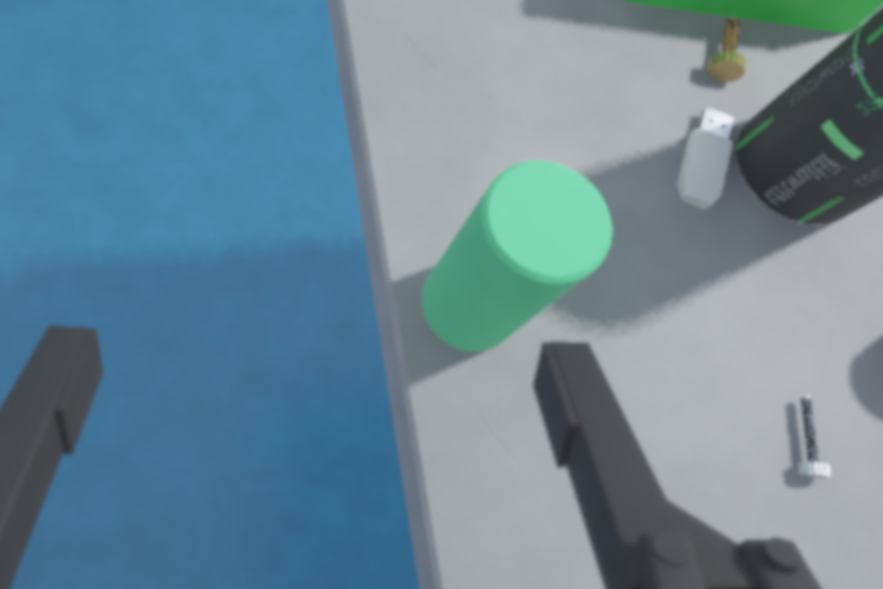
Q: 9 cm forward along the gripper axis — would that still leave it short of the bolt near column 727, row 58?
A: yes
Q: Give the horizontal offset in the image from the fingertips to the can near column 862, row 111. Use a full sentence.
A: Lining my fingers up with the can near column 862, row 111 takes a sideways move of 17.4 cm to the right.
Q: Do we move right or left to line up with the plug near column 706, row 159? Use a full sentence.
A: From the hand's current position, the plug near column 706, row 159 is to the right.
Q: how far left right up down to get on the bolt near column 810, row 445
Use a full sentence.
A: Aiming the tool tip at the bolt near column 810, row 445 without moving forward requires 16.8 cm to the right and 11.0 cm down.
